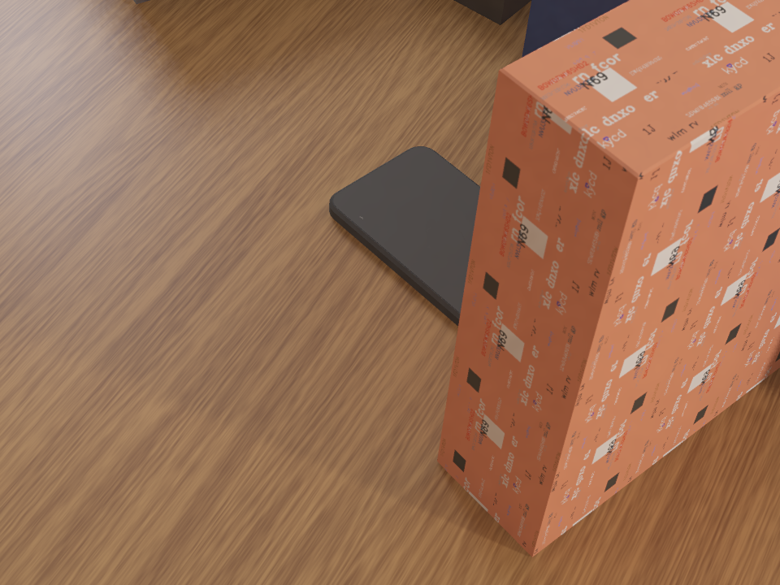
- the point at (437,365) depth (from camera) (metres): 0.63
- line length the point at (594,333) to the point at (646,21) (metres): 0.10
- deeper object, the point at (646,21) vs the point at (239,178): point at (239,178)
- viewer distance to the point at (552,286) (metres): 0.46
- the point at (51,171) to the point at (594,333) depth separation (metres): 0.24
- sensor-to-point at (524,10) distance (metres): 0.80
